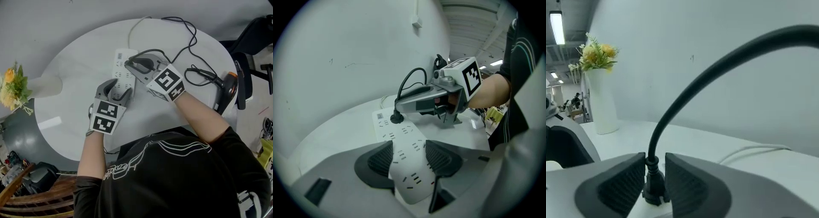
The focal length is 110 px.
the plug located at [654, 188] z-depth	11.3cm
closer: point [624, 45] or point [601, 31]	point [624, 45]
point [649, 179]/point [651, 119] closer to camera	point [649, 179]
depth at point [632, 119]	70.4cm
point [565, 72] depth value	272.6cm
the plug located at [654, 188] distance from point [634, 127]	35.2cm
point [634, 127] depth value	42.6cm
